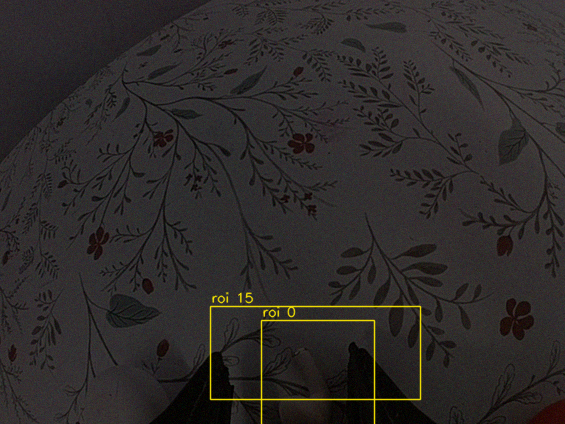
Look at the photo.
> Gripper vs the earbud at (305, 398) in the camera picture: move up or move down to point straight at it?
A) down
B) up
A
